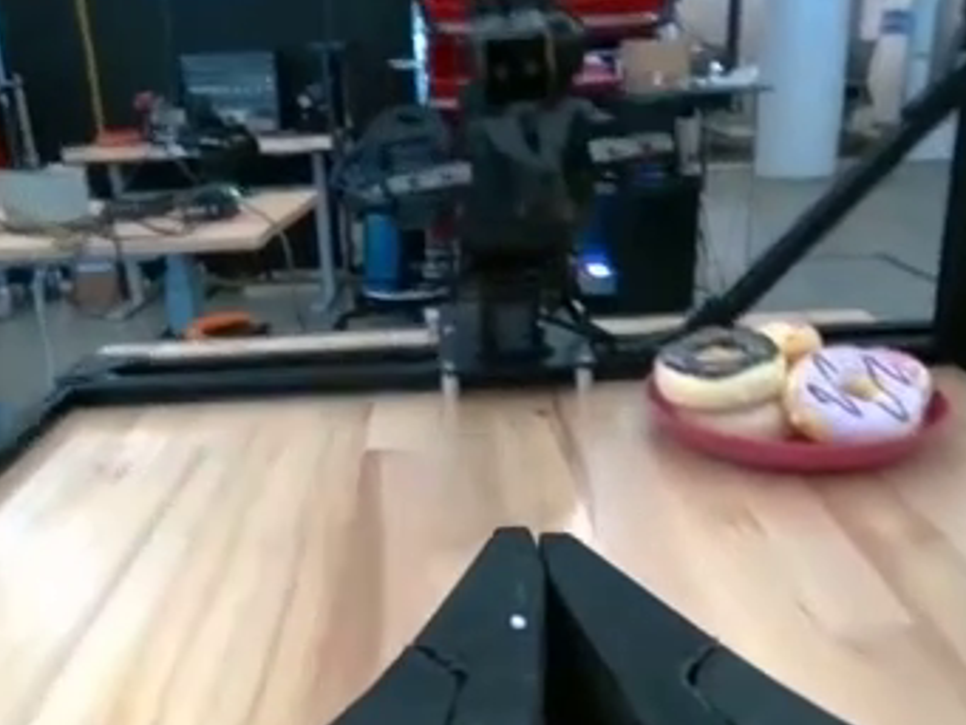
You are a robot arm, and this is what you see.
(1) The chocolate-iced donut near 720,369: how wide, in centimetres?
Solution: 7.8 centimetres wide.
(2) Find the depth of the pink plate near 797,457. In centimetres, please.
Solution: I'd estimate 54.2 centimetres.
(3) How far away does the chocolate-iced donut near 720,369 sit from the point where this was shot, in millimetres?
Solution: Looks like 579 millimetres.
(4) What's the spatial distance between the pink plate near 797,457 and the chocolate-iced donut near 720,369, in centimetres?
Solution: Somewhere around 7.4 centimetres.
